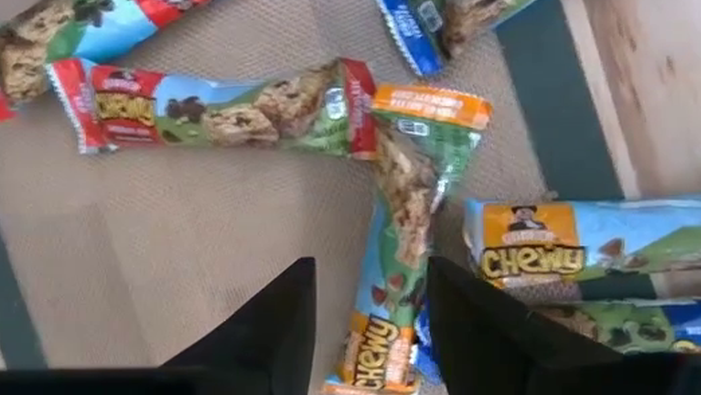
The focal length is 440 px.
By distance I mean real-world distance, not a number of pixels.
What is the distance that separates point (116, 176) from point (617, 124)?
0.218 m

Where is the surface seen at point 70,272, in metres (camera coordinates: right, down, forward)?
(-0.141, 0.037, 0.210)

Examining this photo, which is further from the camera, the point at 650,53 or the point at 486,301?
the point at 650,53

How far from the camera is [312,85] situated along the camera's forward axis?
163 millimetres

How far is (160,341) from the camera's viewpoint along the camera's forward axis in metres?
0.206

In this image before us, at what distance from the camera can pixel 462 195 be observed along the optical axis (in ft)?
0.595

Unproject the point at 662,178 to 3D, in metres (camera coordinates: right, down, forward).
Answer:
(0.119, -0.007, 0.171)

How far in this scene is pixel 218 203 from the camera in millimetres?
197

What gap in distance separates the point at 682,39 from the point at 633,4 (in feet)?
0.073

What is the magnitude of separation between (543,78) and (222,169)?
0.139 m

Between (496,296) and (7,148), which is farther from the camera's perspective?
(7,148)

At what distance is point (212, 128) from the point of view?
167mm

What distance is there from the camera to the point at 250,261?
0.197 m

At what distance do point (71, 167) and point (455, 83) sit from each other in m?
0.183

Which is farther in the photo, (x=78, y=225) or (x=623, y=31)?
(x=78, y=225)

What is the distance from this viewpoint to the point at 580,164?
174 millimetres

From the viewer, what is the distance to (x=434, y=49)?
16.4 centimetres

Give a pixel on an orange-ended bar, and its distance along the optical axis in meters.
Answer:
(392, 246), 0.164 meters
